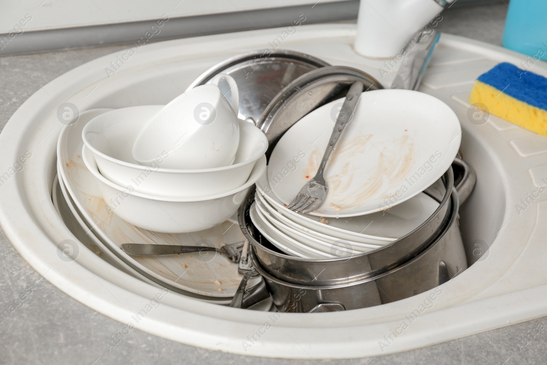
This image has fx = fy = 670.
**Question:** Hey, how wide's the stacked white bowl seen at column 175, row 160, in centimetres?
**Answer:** About 18.2 centimetres

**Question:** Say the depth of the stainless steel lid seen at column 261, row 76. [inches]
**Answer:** About 35.4 inches

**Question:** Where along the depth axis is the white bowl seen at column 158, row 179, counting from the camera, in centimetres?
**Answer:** About 64.4 centimetres

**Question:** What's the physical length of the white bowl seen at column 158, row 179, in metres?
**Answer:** About 0.166 metres

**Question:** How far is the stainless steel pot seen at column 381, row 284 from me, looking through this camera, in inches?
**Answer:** About 25.5 inches

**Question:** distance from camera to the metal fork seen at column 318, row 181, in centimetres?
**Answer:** About 74.1 centimetres

